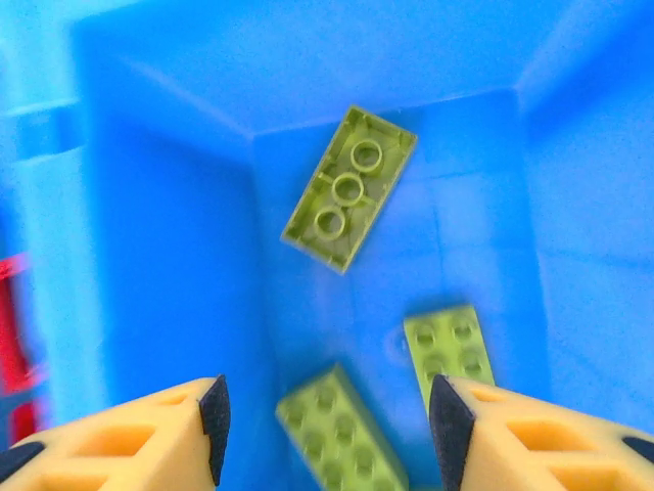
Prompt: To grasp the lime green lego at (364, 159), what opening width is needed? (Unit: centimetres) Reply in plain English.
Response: Width-wise, the lime green lego at (364, 159) comes in at 3.2 cm.

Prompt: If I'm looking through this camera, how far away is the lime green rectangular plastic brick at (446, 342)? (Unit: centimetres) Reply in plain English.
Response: The z-distance from the camera to the lime green rectangular plastic brick at (446, 342) is 17.4 cm.

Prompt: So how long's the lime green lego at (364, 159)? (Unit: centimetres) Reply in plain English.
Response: The longest measurement of the lime green lego at (364, 159) is around 6.4 cm.

